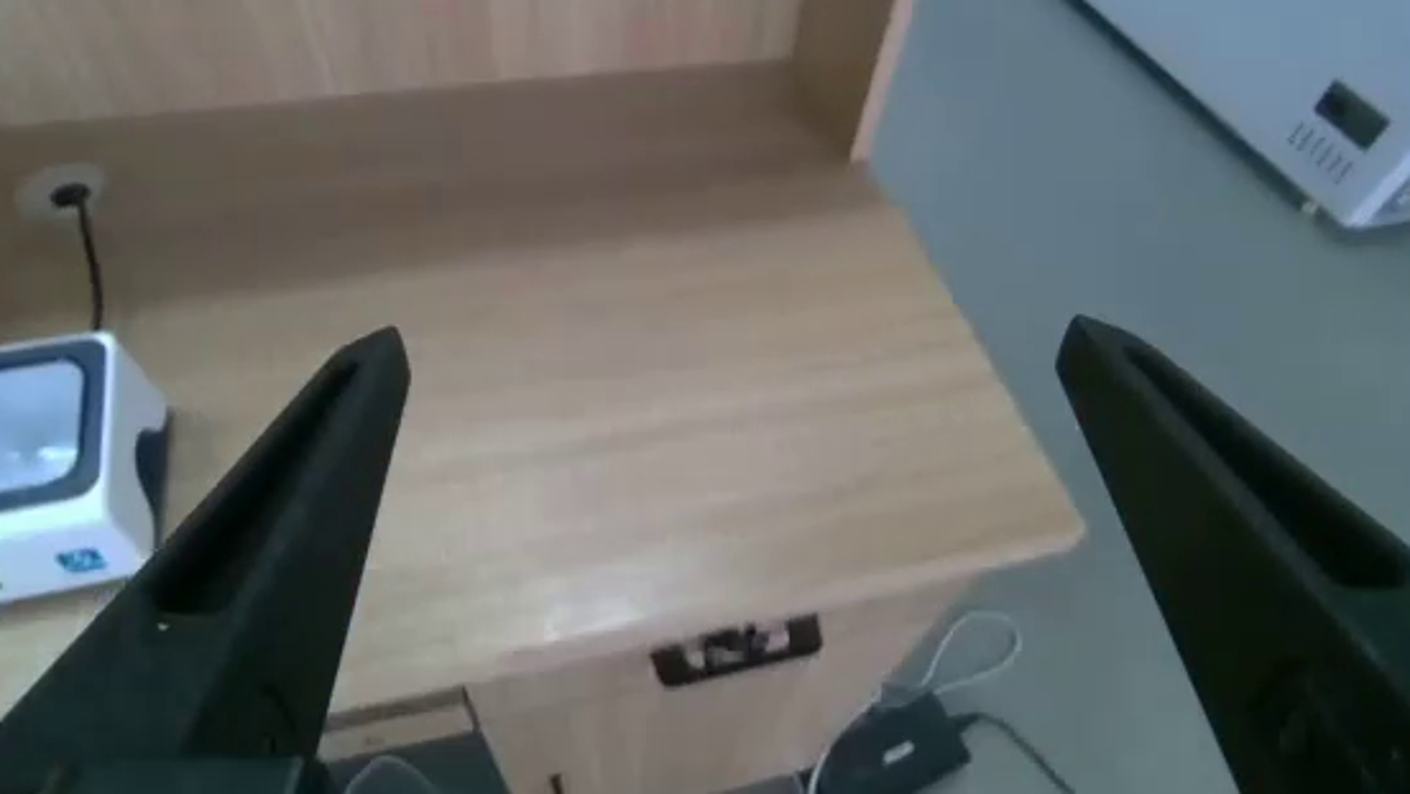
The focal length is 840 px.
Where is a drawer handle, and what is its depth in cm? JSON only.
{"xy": [754, 647], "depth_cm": 51.1}
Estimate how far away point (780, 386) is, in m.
0.525
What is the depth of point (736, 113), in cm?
70.5
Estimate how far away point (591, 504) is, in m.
0.464
